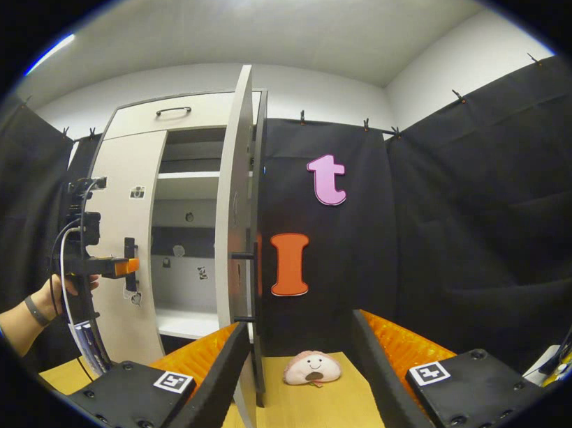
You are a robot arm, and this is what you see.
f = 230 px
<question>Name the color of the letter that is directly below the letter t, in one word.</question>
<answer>Orange</answer>
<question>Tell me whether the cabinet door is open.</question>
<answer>Yes, the cabinet door is open.</answer>
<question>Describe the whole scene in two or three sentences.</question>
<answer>A tall pale cabinet with an open door stands in front of black curtains, with a pink letter and an orange letter on the curtain to its right. A small rounded object with a smiling face sits on a yellow surface between the gripper's orange fingers. On the left, a person's hand holds another device with an orange tip near the cabinet.</answer>
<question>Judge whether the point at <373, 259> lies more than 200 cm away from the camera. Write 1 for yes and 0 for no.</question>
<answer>0</answer>
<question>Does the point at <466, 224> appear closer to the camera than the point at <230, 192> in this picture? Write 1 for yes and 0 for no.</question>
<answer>0</answer>
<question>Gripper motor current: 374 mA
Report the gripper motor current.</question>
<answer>374 mA</answer>
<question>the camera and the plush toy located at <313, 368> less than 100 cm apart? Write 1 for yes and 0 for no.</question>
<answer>1</answer>
